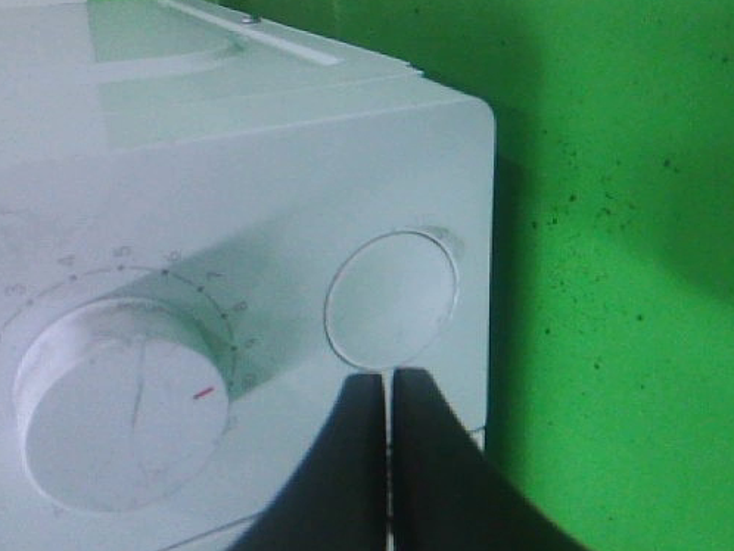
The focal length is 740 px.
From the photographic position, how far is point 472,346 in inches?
7.56

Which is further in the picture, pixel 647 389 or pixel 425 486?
pixel 647 389

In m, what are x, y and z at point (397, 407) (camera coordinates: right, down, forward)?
(0.004, 0.018, 0.104)

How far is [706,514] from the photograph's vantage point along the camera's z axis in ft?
0.530

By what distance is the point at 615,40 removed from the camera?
0.505 feet

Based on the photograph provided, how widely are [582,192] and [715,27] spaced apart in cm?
5.0

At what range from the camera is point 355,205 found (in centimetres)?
16.0

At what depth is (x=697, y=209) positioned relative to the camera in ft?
0.477

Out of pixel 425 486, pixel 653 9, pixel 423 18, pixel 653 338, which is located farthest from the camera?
pixel 423 18

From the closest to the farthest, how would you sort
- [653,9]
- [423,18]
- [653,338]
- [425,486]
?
[425,486] → [653,9] → [653,338] → [423,18]

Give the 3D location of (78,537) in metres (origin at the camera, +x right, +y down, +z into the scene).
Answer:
(-0.061, 0.055, 0.161)

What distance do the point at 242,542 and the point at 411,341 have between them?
0.111 m

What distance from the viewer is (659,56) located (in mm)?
145

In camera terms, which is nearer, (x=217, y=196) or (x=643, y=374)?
(x=217, y=196)

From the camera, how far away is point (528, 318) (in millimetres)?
204

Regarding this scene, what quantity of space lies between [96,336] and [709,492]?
12.8 centimetres

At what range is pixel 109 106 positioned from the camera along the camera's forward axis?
163 mm

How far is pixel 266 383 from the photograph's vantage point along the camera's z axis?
0.547 feet

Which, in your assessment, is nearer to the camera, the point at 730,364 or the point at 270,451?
the point at 730,364

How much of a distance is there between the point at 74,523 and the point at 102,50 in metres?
0.144

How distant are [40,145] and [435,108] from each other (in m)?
0.081

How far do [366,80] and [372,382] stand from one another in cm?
9.5

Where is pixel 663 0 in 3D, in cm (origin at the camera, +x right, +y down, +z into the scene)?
(5.7, -5.3, 14.1)
